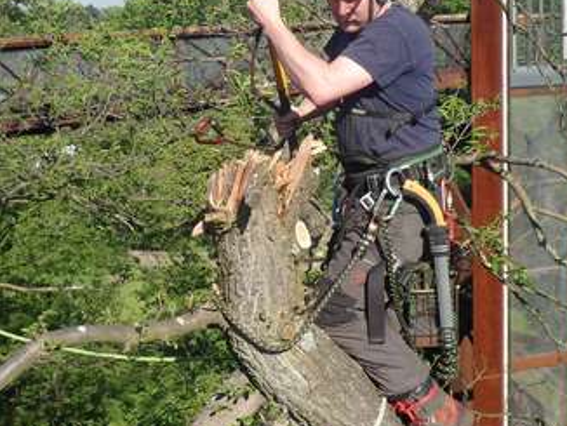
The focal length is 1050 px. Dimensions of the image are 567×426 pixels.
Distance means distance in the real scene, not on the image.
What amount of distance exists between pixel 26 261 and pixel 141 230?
3.03m

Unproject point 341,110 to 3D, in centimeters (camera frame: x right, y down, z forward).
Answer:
(21, -37, 377)

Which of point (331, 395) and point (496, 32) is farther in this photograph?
point (496, 32)

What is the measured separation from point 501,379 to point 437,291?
9.38 m

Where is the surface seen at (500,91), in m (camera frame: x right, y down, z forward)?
(2.51, -1.41, 12.17)

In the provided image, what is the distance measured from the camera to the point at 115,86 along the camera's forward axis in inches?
392

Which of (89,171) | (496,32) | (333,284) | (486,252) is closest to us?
(333,284)

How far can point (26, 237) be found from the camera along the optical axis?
12365 millimetres

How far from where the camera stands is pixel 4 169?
10.7 m

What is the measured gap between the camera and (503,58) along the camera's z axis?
12.1 metres

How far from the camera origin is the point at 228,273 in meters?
3.54

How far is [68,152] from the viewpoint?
9530 millimetres

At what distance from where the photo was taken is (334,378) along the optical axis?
386 centimetres

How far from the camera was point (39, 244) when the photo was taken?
12.3m

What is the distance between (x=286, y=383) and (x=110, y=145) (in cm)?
727

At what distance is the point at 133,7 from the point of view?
30.5 meters

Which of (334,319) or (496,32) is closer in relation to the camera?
(334,319)

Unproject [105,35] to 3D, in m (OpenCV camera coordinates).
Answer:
(-1.96, -1.95, 11.43)

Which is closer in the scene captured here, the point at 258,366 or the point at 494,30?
the point at 258,366

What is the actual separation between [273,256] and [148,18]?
1935 cm

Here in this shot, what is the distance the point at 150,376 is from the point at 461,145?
15.0 ft

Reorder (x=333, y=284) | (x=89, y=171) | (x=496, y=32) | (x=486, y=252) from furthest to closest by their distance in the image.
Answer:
(x=496, y=32), (x=89, y=171), (x=486, y=252), (x=333, y=284)

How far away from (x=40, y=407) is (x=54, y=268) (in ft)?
5.19
